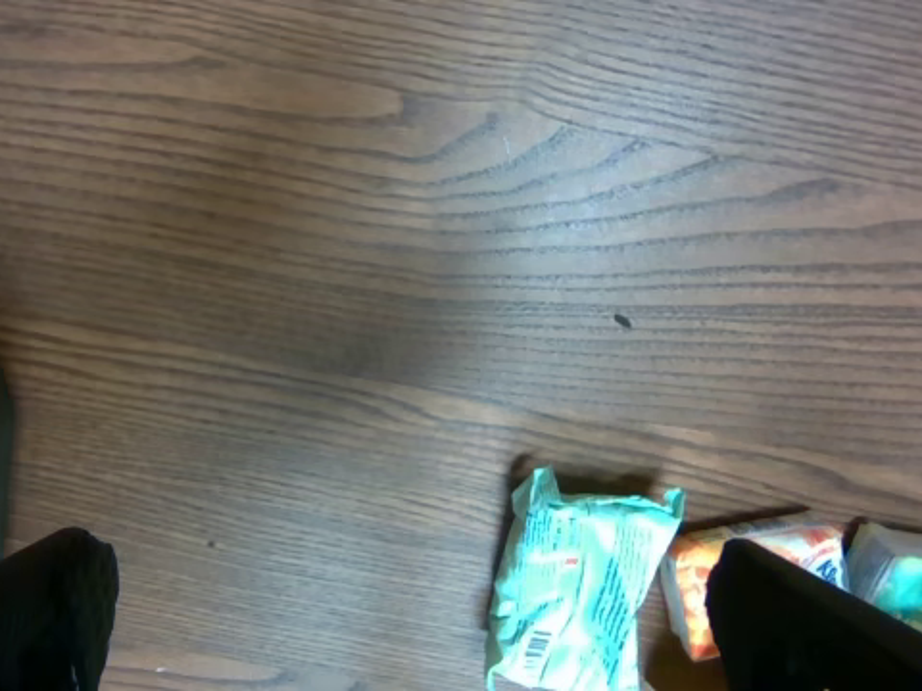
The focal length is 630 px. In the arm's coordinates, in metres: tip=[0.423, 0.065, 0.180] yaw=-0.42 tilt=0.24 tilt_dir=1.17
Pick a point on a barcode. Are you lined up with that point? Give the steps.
Barcode: pixel (538, 645)
Where the gripper would land: (405, 335)
Gap right in the picture ≈ 0.063 m
Gap up in the picture ≈ -0.141 m
Picture right, in the arm's axes = (cos(yaw), sin(yaw)) = (cos(-0.42), sin(-0.42)) = (0.913, -0.408)
Picture up, in the arm's axes = (-sin(yaw), cos(yaw)) = (0.408, 0.913)
Move = gap right * picture right + gap up * picture up = 0.063 * (0.913, -0.408) + (-0.141) * (0.408, 0.913) = (0.000, -0.154) m
Target = tip + move = (0.423, 0.065) + (0.000, -0.154) = (0.423, -0.089) m
Distance to move = sqrt(0.000^2 + (-0.154)^2) = 0.154 m
Lined up (within 0.02 m)? 0.154 >= 0.02, so no
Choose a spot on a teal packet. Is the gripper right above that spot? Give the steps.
Teal packet: pixel (588, 540)
Where the gripper would land: (405, 335)
Gap right in the picture ≈ 0.078 m
Gap up in the picture ≈ -0.082 m
Picture right, in the arm's axes = (cos(yaw), sin(yaw)) = (cos(-0.42), sin(-0.42)) = (0.913, -0.408)
Picture up, in the arm's axes = (-sin(yaw), cos(yaw)) = (0.408, 0.913)
Move = gap right * picture right + gap up * picture up = 0.078 * (0.913, -0.408) + (-0.082) * (0.408, 0.913) = (0.038, -0.107) m
Target = tip + move = (0.423, 0.065) + (0.038, -0.107) = (0.461, -0.042) m
Distance to move = sqrt(0.038^2 + (-0.107)^2) = 0.114 m
Lined up (within 0.02 m)? 0.114 >= 0.02, so no
